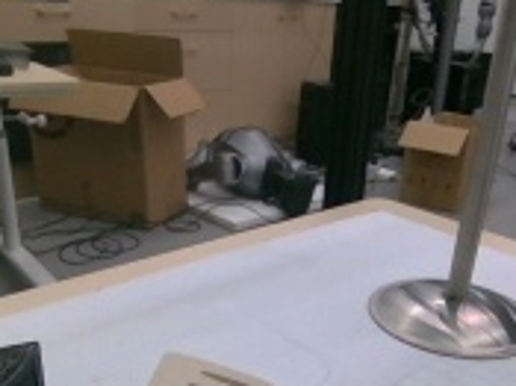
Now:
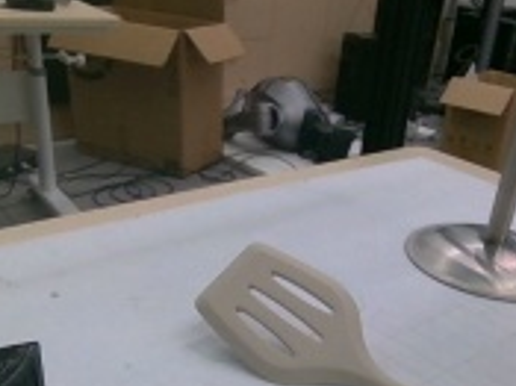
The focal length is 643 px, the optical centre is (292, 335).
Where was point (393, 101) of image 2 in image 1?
[353, 145]
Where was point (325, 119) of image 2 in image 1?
[287, 166]
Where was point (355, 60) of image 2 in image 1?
[313, 107]
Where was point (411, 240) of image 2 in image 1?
[374, 299]
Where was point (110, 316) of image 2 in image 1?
out of view
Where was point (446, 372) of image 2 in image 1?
out of view
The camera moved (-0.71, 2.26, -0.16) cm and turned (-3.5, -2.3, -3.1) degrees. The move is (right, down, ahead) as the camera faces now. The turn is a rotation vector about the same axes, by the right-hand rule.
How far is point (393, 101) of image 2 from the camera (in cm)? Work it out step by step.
Same point in image 1: (353, 145)
Lens distortion: small
With the camera's turn undone = (353, 145) rotated by (3.5, 2.3, 3.1) degrees = (392, 105)
Parallax in y = 105 - 101 = 4 px, too small to triangulate
Depth by eye ≈ 193.9 cm
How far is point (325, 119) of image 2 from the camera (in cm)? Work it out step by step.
Same point in image 1: (287, 166)
Lens distortion: small
With the camera's turn undone = (287, 166) rotated by (3.5, 2.3, 3.1) degrees = (323, 124)
Parallax in y = 124 - 119 = 5 px, too small to triangulate
Depth by eye ≈ 252.5 cm
